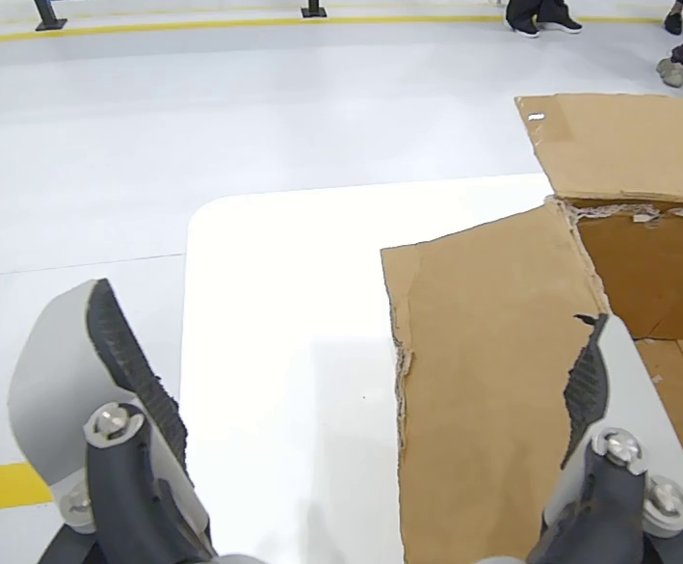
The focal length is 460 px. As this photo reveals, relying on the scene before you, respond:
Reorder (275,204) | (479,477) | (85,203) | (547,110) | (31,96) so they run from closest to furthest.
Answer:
(479,477) < (547,110) < (275,204) < (85,203) < (31,96)

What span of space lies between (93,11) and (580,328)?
10.593 feet

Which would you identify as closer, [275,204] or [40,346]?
[40,346]

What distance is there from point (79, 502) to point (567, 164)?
324mm

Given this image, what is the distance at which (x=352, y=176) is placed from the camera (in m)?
1.717

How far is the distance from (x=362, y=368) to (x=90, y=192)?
5.168 feet

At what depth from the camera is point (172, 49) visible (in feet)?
7.838

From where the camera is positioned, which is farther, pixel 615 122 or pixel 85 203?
pixel 85 203

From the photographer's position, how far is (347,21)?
267.6 cm

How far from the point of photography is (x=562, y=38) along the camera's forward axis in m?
2.646

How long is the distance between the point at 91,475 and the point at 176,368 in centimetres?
118.4

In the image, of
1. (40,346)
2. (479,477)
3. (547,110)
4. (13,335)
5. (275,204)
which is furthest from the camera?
(13,335)

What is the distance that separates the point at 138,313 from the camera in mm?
1290

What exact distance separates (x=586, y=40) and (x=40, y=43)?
3034mm

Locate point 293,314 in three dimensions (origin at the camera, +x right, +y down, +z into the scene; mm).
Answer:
(-44, 30, 426)

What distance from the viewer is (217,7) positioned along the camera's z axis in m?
2.704

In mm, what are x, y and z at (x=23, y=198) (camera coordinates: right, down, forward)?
(-1099, -290, 1607)

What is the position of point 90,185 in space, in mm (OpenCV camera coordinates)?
(-891, -341, 1656)

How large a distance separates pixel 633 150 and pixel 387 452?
0.934 ft

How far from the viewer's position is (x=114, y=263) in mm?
1412

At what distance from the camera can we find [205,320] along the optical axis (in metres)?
0.419

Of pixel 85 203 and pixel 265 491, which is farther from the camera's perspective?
pixel 85 203

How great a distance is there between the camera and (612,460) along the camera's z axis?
7.7 cm
